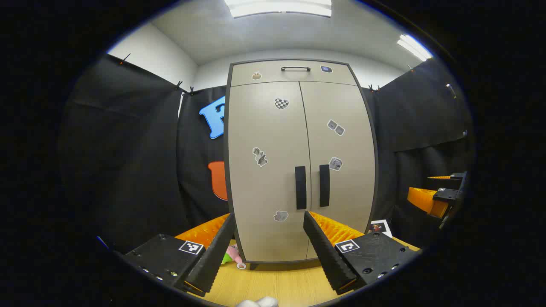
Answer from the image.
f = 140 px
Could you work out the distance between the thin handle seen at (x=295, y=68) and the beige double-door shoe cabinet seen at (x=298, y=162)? Roughly 16.6 inches.
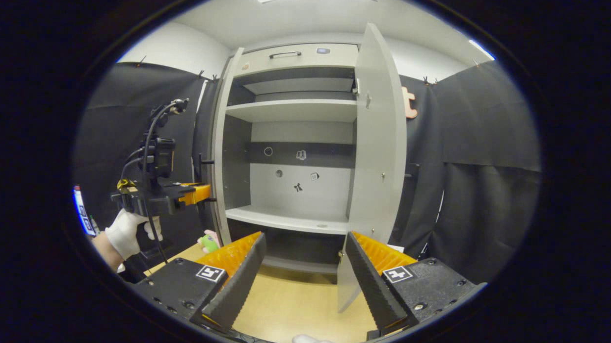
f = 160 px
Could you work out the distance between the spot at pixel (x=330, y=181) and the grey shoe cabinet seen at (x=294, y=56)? Roughly 21.6 inches.
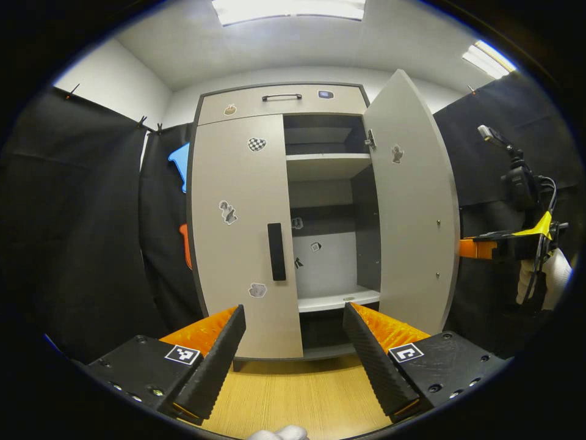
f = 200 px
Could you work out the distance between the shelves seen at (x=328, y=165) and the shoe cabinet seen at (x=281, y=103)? Roughly 10.0 inches.
